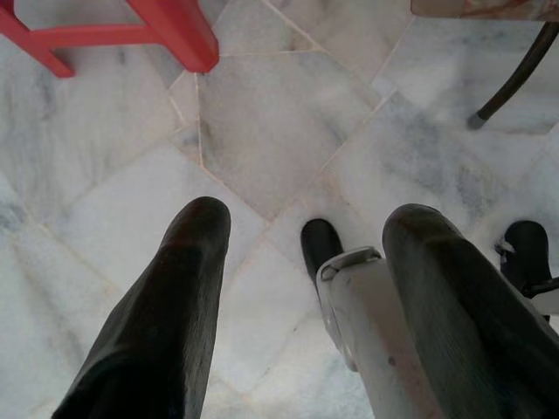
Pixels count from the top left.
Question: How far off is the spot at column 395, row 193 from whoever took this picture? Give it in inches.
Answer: Approximately 25.6 inches

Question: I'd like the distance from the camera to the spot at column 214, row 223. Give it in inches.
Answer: Approximately 3.6 inches

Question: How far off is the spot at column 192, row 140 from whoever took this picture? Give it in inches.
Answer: Approximately 26.9 inches

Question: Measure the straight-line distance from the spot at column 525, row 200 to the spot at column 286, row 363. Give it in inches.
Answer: Approximately 20.7 inches

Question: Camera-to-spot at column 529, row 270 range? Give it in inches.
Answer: Approximately 23.0 inches

